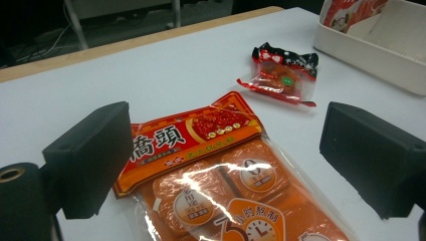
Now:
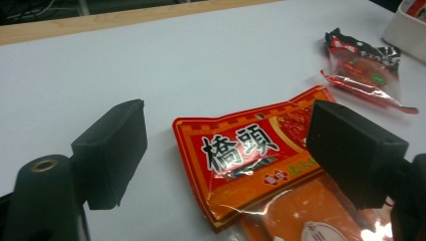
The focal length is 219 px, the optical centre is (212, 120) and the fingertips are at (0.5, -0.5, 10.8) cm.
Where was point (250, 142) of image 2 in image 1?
[164, 138]
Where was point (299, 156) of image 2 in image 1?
[200, 145]
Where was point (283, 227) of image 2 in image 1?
[166, 192]
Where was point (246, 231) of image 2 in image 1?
[140, 196]
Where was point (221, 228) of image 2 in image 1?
[122, 196]
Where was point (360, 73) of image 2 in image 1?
[272, 78]
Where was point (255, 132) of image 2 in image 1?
[170, 131]
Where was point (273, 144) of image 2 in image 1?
[182, 138]
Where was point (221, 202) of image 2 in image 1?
[127, 179]
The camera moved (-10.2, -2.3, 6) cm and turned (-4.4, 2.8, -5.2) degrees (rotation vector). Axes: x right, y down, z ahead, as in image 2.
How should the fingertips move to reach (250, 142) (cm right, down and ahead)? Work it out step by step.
In image 1: (164, 138)
Lens distortion: small
Without the rotation = (164, 138) rotated by (4.4, -2.8, 5.2) degrees = (152, 116)
Shift in x = 152 - 250 = -98 px
Pixels from centre = 152 - 212 = -60 px
Depth = (focal length × move right - pixels from centre × move ahead) / shift = (219 × (-10.2) - (-60) × 6) / (-98) = (-2233.8 - (-360)) / (-98) = -1873.8 / (-98) = 19.1 cm
Right of the camera = (x - centre x) × depth / focal length = (250 - 212) × 19.1 / 219 = 3.3 cm
Down from the camera = (y - centre y) × depth / focal length = (142 - 120) × 19.1 / 219 = 1.9 cm
From the fingertips = (right, down, depth) - fingertips = (3.3, 1.9, 19.1) - (0.5, -0.5, 10.8) = (2.8, 2.4, 8.3) cm
Is that point where the fingertips would close? no
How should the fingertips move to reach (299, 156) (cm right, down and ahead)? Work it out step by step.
In image 1: (200, 145)
Lens distortion: small
Without the rotation = (200, 145) rotated by (4.4, -2.8, 5.2) degrees = (188, 126)
Shift in x = 188 - 299 = -111 px
Pixels from centre = 188 - 212 = -24 px
Depth = (focal length × move right - pixels from centre × move ahead) / shift = (219 × (-10.2) - (-24) × 6) / (-111) = (-2233.8 - (-144)) / (-111) = -2089.8 / (-111) = 18.8 cm
Right of the camera = (x - centre x) × depth / focal length = (299 - 212) × 18.8 / 219 = 7.5 cm
Down from the camera = (y - centre y) × depth / focal length = (156 - 120) × 18.8 / 219 = 3.1 cm
From the fingertips = (right, down, depth) - fingertips = (7.5, 3.1, 18.8) - (0.5, -0.5, 10.8) = (7.0, 3.6, 8.0) cm
Is that point where the fingertips would close? no
